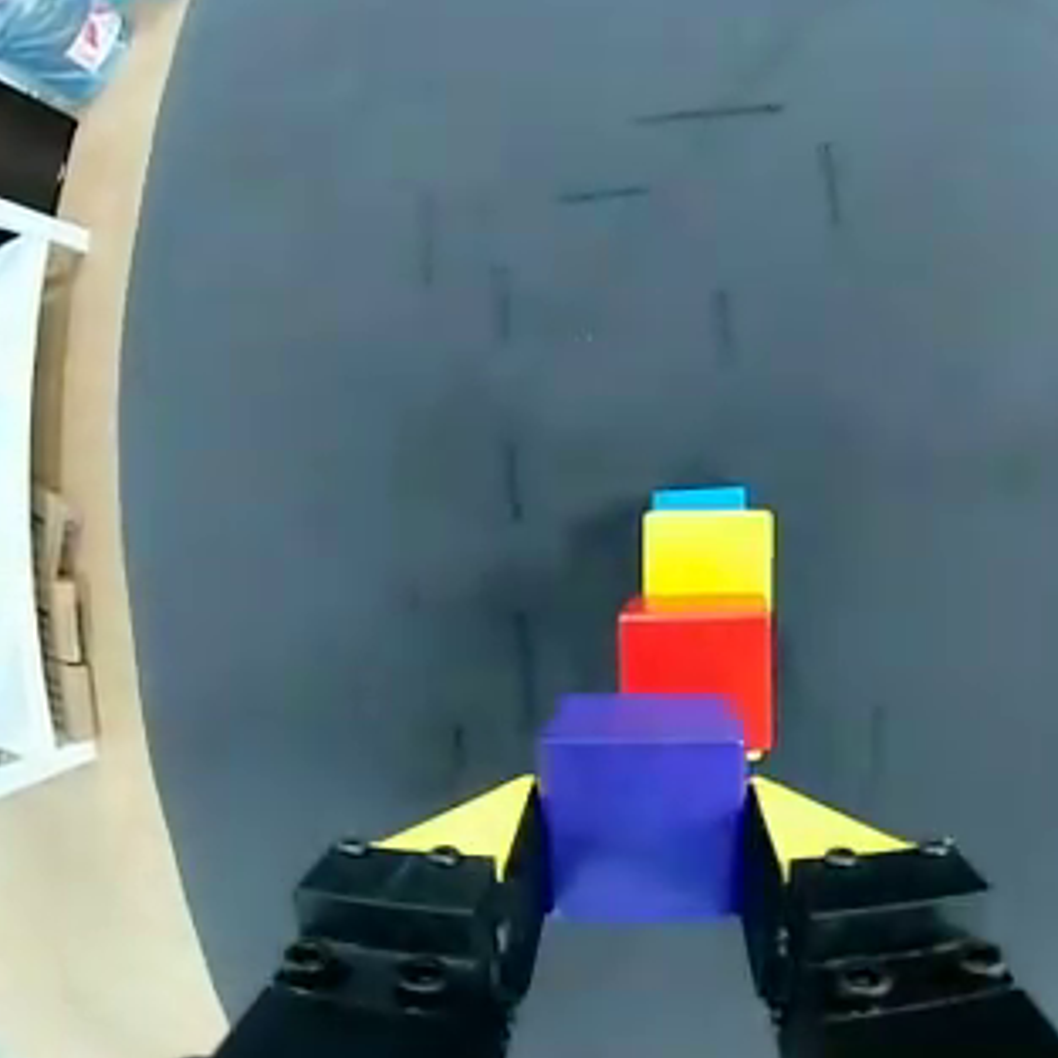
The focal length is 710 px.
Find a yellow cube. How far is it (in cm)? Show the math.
Position in the image: (694, 552)
Edge pixels: (643, 559), (772, 559)
Span in the image = 772 - 643 = 129 px
True span ≈ 3.1 cm
Depth = focal length · true span / span in the image = 710 · 3.1 / 129 = 17.1 cm
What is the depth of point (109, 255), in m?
1.091
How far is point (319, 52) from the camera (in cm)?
27.5
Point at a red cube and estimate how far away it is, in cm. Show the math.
Position in the image: (687, 640)
Edge pixels: (620, 674), (772, 674)
Span in the image = 772 - 620 = 152 px
True span ≈ 3.1 cm
Depth = focal length · true span / span in the image = 710 · 3.1 / 152 = 14.5 cm
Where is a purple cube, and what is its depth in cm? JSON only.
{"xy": [650, 873], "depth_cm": 8.9}
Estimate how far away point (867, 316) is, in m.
0.247
